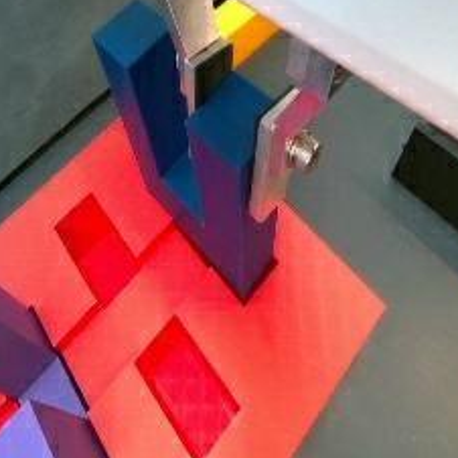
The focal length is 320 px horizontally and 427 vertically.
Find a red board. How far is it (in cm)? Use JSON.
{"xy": [268, 365], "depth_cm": 19.0}
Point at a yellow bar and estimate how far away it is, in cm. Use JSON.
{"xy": [240, 25], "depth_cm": 33.8}
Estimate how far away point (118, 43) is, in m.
0.15
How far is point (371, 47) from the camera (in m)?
0.06
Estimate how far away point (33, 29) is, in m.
0.32
